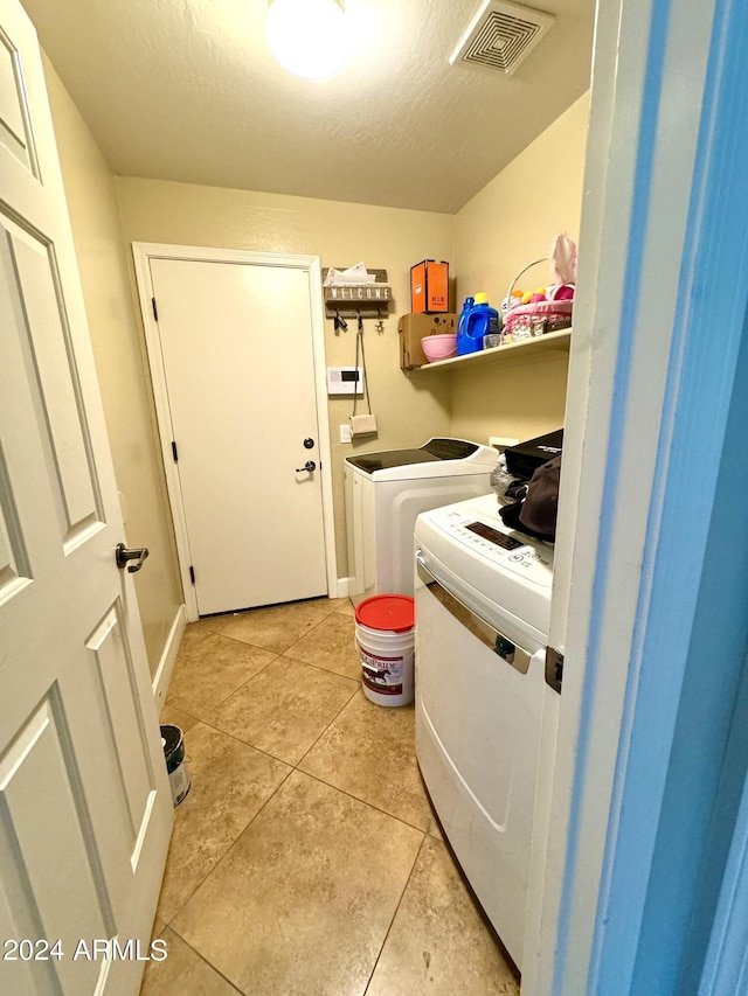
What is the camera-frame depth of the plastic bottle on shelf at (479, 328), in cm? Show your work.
Edges: (477, 293), (477, 352)
True size parallel to the image plane ≈ 30.3 cm
Size in the image = 352 − 293 = 59 px
Focal length ≈ 390 px
Depth = focal length × true size / size in the image = 390 × 30.3 / 59 = 200.3 cm
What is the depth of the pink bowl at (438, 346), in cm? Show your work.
Edges: (421, 348), (457, 348)
True size parallel to the image plane ≈ 20.4 cm
Size in the image = 457 − 421 = 36 px
Depth = focal length × true size / size in the image = 390 × 20.4 / 36 = 221.0 cm
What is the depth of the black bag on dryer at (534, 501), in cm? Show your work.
Edges: (556, 456), (549, 543)
True size parallel to the image plane ≈ 18.5 cm
Size in the image = √((556 − 549)² + (543 − 456)²) = 87 px
Depth = focal length × true size / size in the image = 390 × 18.5 / 87 = 82.9 cm
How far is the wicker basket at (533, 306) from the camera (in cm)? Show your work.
Edges: (541, 258), (541, 336)
True size parallel to the image plane ≈ 29.5 cm
Size in the image = 336 − 258 = 78 px
Depth = focal length × true size / size in the image = 390 × 29.5 / 78 = 147.5 cm
